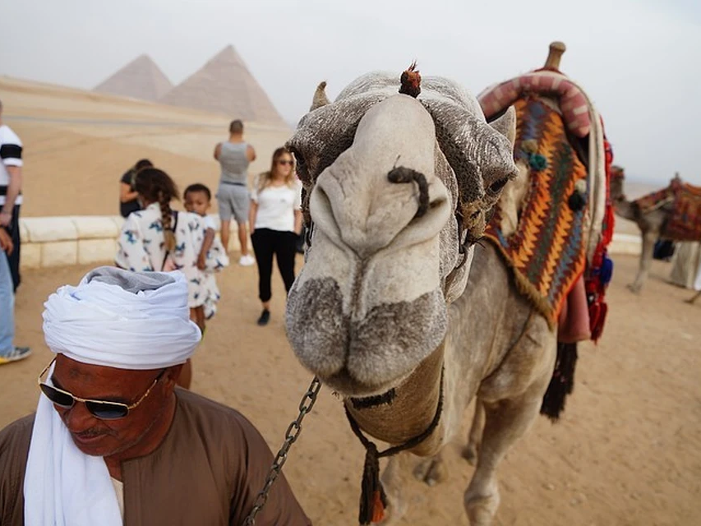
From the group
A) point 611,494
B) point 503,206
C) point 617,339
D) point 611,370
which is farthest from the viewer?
point 617,339

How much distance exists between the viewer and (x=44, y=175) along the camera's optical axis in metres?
14.7

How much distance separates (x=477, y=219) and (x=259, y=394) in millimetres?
3842

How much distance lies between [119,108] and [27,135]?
135 feet

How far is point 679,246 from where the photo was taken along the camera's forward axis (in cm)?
1338

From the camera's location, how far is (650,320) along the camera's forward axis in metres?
9.29

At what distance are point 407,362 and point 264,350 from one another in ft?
16.3

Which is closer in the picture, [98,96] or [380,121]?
[380,121]

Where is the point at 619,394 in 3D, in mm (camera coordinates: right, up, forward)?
(3071, -1499, 6048)

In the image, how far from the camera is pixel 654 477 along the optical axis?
445cm

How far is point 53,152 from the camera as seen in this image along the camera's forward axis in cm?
1939

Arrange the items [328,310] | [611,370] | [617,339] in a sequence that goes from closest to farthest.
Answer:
[328,310]
[611,370]
[617,339]

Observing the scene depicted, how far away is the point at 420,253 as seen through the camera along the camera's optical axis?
114 cm

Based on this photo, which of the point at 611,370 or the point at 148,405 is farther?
the point at 611,370

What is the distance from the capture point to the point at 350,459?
4.17 metres

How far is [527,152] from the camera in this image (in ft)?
9.66

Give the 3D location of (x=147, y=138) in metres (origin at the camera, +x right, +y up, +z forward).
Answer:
(-11.86, 7.27, 30.30)

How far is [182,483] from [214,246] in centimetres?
300

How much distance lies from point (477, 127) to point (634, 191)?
3248 inches

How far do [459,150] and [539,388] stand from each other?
6.72ft

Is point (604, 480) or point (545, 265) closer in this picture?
point (545, 265)

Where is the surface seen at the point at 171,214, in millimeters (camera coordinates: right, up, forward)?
(-1363, 366, 3948)

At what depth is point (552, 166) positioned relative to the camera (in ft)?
9.96
